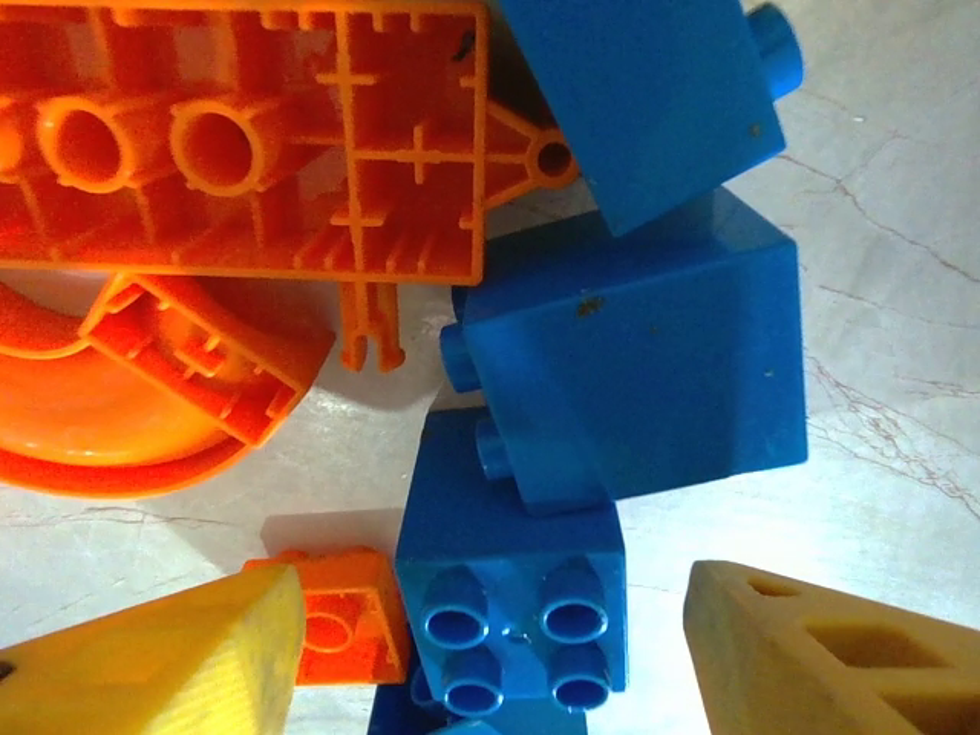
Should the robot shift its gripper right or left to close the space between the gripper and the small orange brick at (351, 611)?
left
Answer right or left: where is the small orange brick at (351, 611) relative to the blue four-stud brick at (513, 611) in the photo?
left
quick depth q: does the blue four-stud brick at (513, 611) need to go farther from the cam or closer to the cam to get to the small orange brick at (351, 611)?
farther
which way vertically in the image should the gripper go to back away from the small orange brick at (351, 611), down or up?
up
